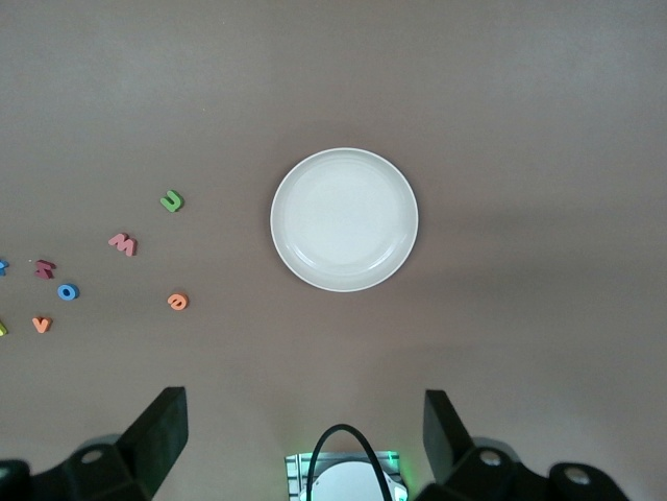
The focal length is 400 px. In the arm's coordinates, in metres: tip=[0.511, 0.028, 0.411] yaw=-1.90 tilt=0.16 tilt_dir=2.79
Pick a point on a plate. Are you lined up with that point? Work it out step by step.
Plate: pixel (344, 209)
Spot straight below the gripper: (326, 213)
Error right in the image ~ 0.025 m
Error up in the image ~ 0.005 m
Image right, in the arm's axes = (cos(yaw), sin(yaw)) = (cos(-1.90), sin(-1.90)) = (-0.323, -0.946)
Image up, in the arm's axes = (-sin(yaw), cos(yaw)) = (0.946, -0.323)
Move = error right * image right + error up * image up = 0.025 * (-0.323, -0.946) + 0.005 * (0.946, -0.323) = (-0.003, -0.025) m
Goal = tip + move = (0.511, 0.028) + (-0.003, -0.025) = (0.508, 0.003) m
Distance to move = sqrt((-0.003)**2 + (-0.025)**2) = 0.025 m
Lined up (within 0.02 m)? 0.025 >= 0.02, so no
